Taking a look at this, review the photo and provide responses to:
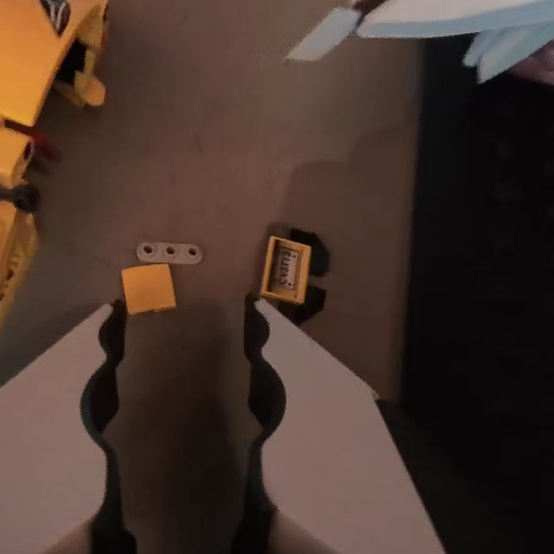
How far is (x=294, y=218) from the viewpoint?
19.6 cm

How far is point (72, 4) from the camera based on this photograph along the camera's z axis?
0.469 feet

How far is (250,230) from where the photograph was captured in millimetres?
186

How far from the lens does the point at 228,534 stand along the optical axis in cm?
13.6

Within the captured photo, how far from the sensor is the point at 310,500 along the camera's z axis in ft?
0.233

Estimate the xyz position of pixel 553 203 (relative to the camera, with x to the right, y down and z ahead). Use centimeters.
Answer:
(10.6, -2.6, 21.7)

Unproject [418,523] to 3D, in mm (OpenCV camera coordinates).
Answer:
(21, 37, 70)

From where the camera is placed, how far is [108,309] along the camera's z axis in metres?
0.117

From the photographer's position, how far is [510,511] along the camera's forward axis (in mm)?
152

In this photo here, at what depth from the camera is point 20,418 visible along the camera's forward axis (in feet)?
0.255

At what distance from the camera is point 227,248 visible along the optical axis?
0.180 metres
